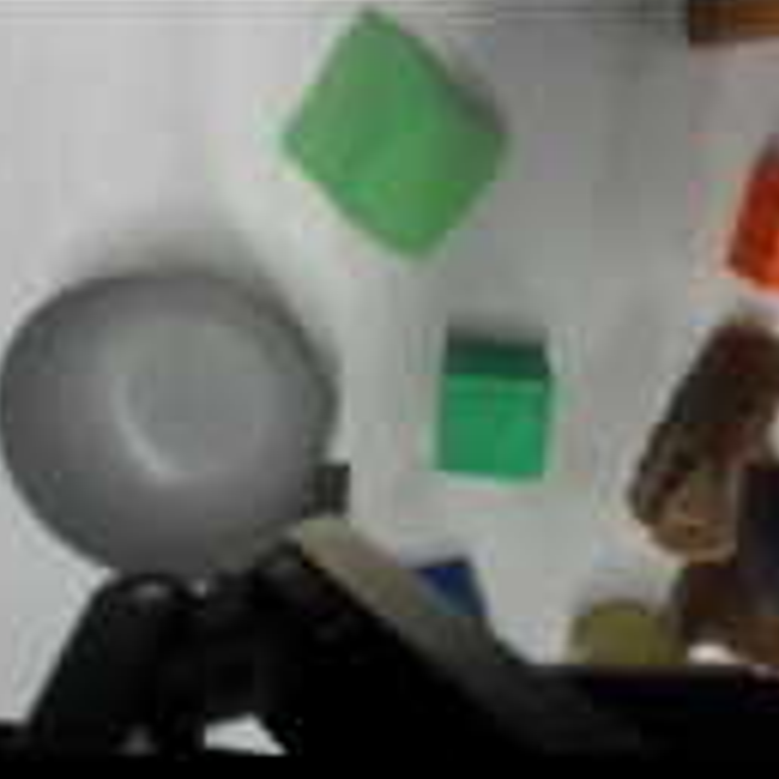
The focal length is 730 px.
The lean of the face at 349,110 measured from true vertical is 51 deg.
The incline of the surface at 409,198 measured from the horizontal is 42 deg.
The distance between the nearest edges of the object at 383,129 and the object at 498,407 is 0.05 meters.
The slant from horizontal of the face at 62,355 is 66 deg.
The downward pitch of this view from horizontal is 70 deg.
